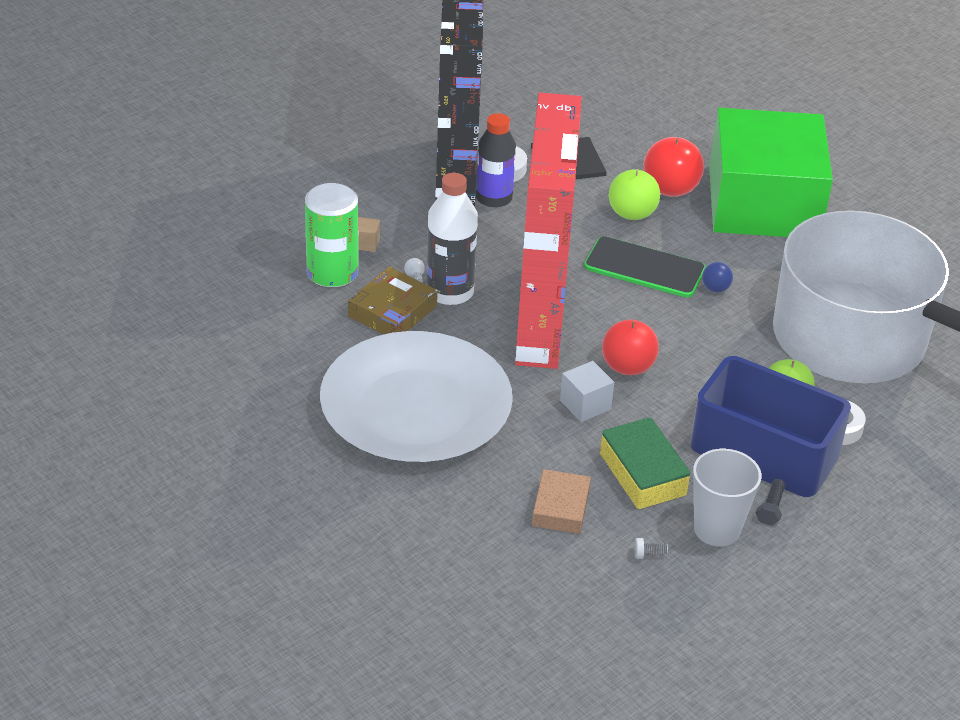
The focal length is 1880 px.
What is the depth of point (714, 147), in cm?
257.2
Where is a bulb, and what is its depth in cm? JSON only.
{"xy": [415, 269], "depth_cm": 239.8}
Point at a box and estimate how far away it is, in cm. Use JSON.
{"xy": [548, 229], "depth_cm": 215.7}
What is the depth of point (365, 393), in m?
2.25
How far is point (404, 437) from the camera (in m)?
2.19
